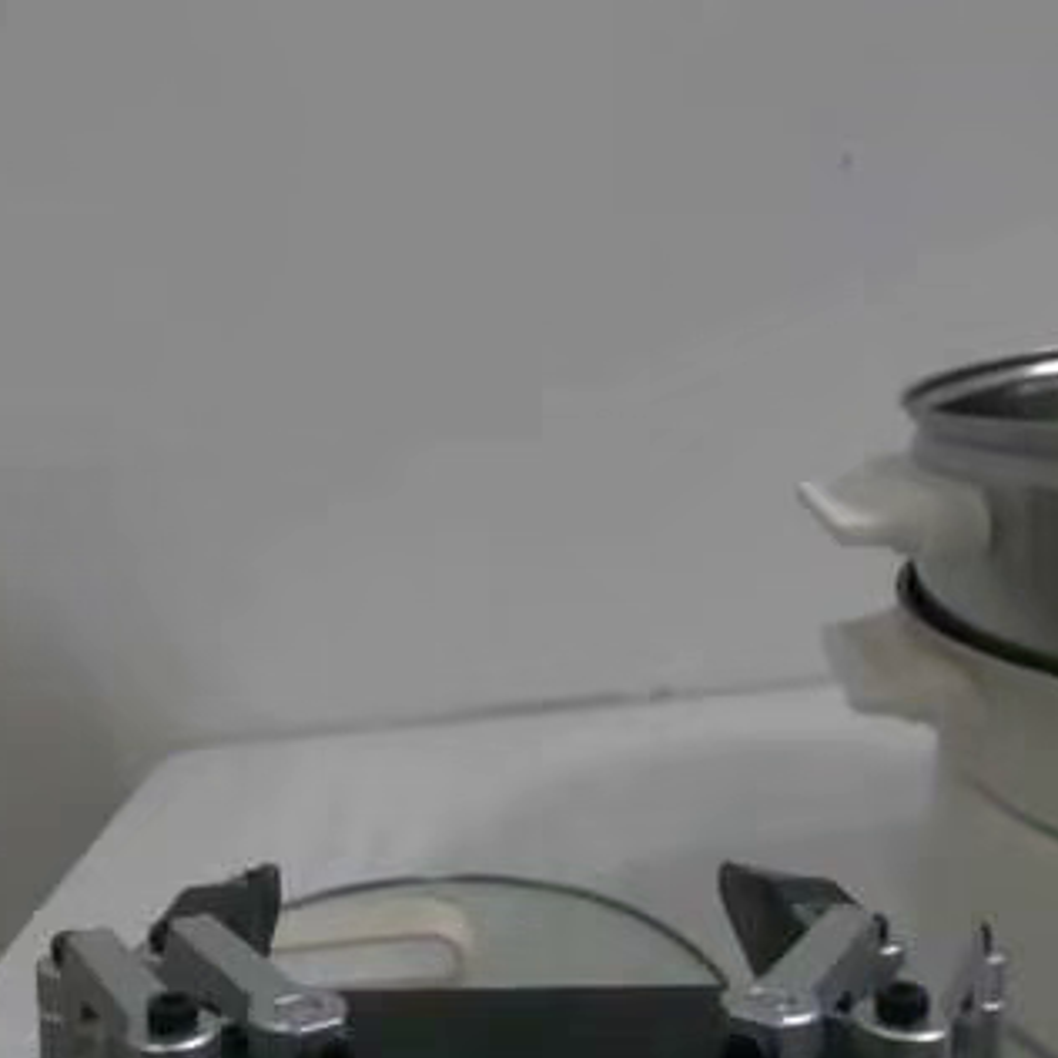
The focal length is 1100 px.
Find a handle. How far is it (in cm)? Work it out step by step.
Pixel: (892, 507)
Endpoints: (808, 507), (986, 507)
Apparent span = 986 - 808 = 178 px
Actual span ≈ 5.4 cm
Depth = focal length × actual span / apparent span = 1100 × 5.4 / 178 = 33.4 cm
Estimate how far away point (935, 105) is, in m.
0.635
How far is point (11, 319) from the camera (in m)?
0.720
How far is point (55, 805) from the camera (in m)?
0.816
